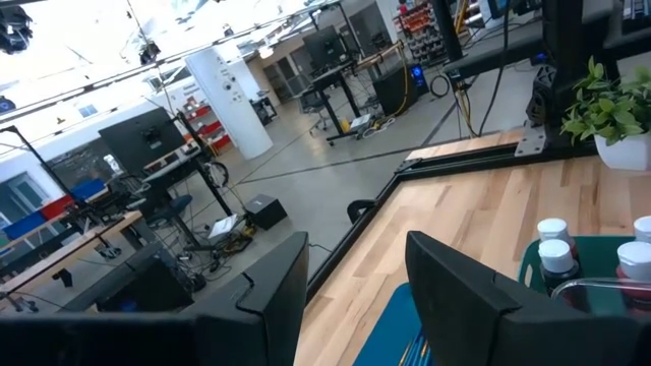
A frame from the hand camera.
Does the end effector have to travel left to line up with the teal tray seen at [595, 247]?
No
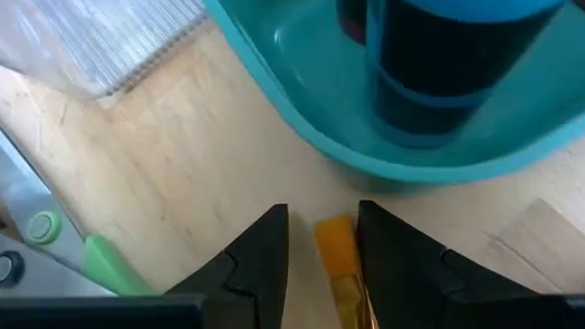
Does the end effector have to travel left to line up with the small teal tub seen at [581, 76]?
No
